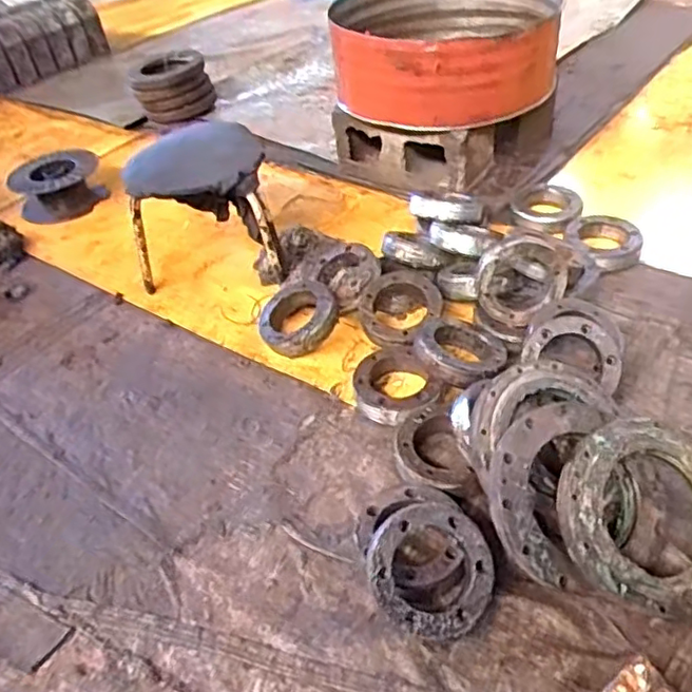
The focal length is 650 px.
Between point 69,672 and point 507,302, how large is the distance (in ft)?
2.985

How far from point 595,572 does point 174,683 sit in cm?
55.6

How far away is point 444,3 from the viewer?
152.1 cm

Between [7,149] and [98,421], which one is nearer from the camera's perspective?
[98,421]

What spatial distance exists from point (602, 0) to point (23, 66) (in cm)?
177.1

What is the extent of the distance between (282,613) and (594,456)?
46.8 centimetres

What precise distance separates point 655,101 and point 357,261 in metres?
1.006

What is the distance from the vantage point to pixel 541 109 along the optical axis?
60.26 inches

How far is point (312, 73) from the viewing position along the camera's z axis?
2.029m

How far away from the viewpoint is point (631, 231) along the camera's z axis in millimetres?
1325

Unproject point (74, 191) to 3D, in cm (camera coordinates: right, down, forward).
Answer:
(-71.9, -40.9, 173.2)

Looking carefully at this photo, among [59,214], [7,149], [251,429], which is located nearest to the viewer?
[251,429]

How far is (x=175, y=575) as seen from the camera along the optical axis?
970 millimetres

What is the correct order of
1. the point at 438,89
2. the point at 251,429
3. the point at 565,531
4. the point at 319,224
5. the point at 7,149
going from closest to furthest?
the point at 565,531 → the point at 251,429 → the point at 438,89 → the point at 319,224 → the point at 7,149

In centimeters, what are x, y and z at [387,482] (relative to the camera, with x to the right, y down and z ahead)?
(6.5, 21.4, 102.5)

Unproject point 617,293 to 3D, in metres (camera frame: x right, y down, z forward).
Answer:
(0.519, -0.100, 1.250)

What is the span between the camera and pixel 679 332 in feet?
3.798

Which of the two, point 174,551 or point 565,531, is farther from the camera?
point 174,551

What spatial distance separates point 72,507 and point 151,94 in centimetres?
114.7

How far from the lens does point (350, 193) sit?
156.9cm

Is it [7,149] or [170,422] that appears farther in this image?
[7,149]

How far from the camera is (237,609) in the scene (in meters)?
0.910

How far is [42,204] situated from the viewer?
1655mm
